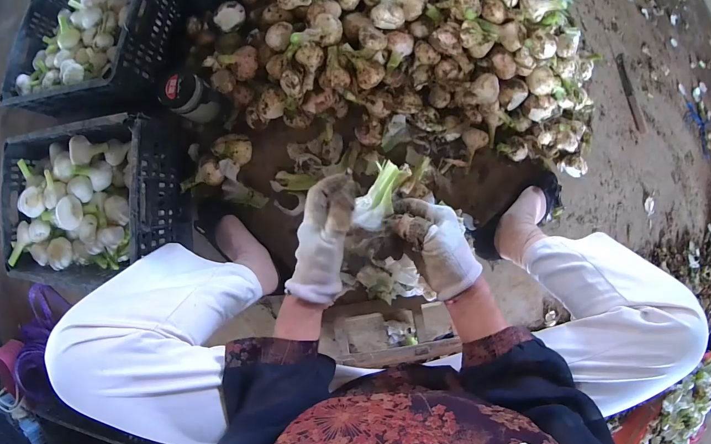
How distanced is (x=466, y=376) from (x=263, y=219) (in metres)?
0.48

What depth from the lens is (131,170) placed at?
437 mm

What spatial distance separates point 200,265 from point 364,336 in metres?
0.37

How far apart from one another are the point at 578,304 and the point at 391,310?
37.2 cm

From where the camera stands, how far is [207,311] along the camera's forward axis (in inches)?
16.93

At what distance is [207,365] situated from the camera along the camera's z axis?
1.125ft

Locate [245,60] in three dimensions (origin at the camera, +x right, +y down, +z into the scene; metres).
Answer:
(-0.196, -0.289, 0.541)

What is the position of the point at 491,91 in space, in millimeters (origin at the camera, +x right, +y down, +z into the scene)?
(238, -232, 539)

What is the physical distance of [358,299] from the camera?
0.68m

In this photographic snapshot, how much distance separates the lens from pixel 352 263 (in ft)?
2.16

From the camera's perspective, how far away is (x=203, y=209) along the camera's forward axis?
65.8 cm

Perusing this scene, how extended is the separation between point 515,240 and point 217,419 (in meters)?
0.54

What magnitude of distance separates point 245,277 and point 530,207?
0.53m

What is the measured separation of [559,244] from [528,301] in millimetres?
254

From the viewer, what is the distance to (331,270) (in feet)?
1.17

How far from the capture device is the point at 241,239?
60.6 centimetres

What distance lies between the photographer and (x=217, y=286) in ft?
1.54

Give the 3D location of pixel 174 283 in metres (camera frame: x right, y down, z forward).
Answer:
(-0.253, 0.084, 0.425)
